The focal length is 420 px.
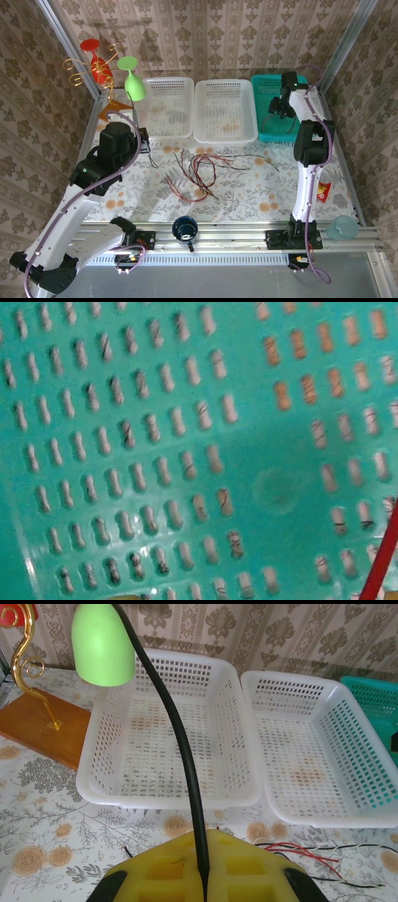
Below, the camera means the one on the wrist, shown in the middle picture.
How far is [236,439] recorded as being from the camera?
5.50 inches

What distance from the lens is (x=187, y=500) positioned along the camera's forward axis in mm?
145

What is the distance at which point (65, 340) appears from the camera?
14.8 centimetres

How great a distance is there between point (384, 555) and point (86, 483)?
105 mm

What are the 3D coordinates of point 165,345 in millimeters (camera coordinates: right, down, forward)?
(-11, -35, 141)

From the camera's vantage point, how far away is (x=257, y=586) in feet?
0.467

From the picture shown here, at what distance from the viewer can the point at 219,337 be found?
13.8 centimetres

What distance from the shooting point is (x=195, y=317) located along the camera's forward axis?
139 millimetres

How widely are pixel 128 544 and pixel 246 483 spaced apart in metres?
0.047

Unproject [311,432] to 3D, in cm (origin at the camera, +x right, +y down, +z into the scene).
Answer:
(3.7, -0.6, 13.5)

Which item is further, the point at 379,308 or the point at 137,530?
the point at 137,530

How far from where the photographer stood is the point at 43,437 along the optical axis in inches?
6.00

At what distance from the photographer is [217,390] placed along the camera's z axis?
14.0 centimetres

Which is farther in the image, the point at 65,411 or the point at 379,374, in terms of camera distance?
the point at 65,411

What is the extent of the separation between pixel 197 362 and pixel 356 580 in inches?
3.61

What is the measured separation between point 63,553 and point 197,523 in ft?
0.163

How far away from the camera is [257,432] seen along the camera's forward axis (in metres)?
0.138

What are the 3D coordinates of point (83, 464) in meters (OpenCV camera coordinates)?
(-0.039, 0.005, 0.151)

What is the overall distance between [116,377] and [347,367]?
77mm
